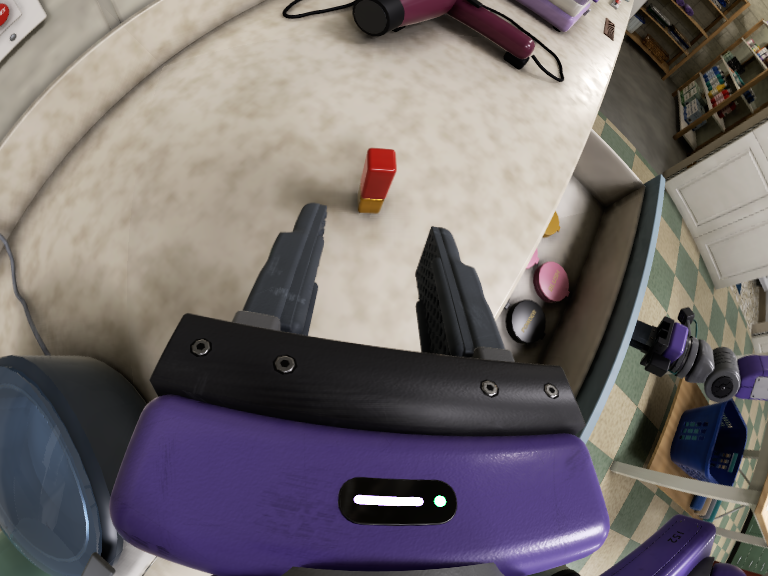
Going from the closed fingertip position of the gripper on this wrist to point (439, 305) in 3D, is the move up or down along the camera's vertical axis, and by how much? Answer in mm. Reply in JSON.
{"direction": "down", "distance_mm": 28}

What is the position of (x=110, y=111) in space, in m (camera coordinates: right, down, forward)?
(-0.333, -0.215, 0.257)

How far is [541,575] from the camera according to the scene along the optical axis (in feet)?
1.226

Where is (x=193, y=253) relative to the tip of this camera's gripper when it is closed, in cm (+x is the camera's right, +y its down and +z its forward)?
(-16.0, -0.8, 9.8)

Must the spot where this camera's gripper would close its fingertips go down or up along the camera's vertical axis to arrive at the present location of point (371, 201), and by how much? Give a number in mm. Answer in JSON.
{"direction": "up", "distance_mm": 48}

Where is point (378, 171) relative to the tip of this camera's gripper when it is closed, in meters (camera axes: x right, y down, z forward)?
(0.001, -0.058, 0.062)

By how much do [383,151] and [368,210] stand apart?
0.068 metres

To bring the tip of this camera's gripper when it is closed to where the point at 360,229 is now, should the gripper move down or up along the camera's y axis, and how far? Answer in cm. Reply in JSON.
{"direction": "up", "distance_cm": 2.9}

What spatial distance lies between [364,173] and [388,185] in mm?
20

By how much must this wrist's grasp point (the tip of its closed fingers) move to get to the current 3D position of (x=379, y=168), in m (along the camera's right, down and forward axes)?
(0.002, -0.059, 0.061)

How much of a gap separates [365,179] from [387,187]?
0.062 feet

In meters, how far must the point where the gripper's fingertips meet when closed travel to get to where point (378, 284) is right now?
0.123

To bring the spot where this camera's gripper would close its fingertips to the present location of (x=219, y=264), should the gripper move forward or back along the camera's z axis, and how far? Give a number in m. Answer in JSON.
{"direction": "forward", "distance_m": 0.100}

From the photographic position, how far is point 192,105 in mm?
277

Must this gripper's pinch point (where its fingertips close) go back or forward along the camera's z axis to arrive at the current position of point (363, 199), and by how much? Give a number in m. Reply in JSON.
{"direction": "forward", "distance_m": 0.105}

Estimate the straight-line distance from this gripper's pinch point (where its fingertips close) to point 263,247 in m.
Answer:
0.147

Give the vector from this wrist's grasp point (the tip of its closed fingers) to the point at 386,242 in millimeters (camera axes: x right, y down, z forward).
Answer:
(7, -17, 130)

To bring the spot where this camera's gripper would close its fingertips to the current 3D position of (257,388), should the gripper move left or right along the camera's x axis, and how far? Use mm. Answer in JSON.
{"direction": "left", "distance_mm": 18}

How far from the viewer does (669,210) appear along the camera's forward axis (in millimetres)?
1614

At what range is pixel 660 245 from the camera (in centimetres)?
151.0
